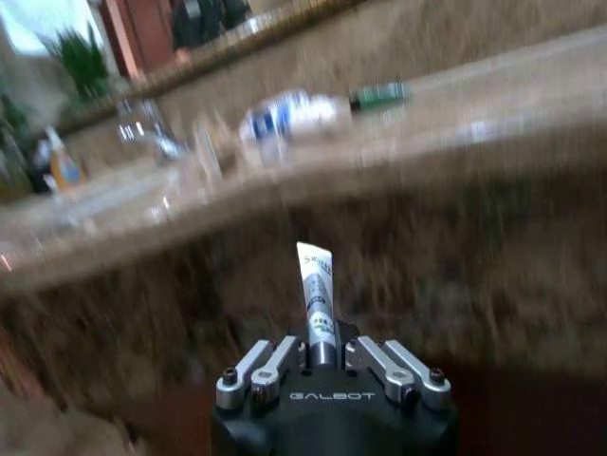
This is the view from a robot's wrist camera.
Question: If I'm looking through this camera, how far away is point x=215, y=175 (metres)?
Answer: Roughly 0.40 m from the viewpoint.

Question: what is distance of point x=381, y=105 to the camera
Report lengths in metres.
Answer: It's roughly 0.50 m from the lens.

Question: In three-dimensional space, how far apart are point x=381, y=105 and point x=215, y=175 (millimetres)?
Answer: Somewhere around 276 mm.

